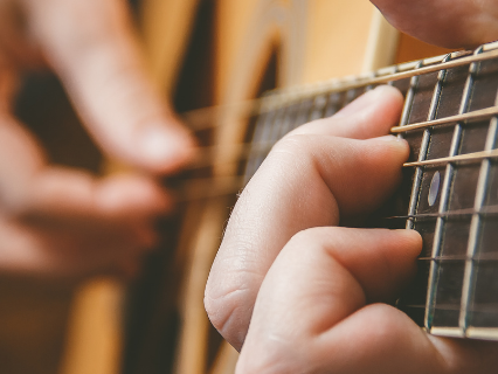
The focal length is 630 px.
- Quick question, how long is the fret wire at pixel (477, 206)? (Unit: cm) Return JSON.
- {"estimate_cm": 5.1}
